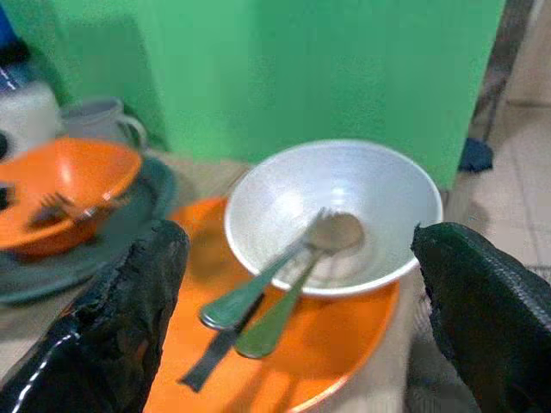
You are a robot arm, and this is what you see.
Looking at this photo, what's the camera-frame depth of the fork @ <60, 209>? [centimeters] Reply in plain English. The z-distance from the camera to the fork @ <60, 209> is 34 centimeters.
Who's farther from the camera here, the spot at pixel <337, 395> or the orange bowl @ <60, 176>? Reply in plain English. For the spot at pixel <337, 395> versus the orange bowl @ <60, 176>, the deeper object is the orange bowl @ <60, 176>.
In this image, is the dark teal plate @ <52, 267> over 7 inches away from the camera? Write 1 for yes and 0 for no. 1
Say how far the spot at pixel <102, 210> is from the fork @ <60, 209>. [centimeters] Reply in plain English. Going straight from the spot at pixel <102, 210> to the fork @ <60, 209> covers 8 centimeters.
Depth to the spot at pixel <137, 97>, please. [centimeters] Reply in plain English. Seen from the camera, the spot at pixel <137, 97> lies at a depth of 44 centimeters.
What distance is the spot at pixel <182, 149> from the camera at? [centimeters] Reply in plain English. Along the camera's viewing axis, the spot at pixel <182, 149> is 46 centimeters out.
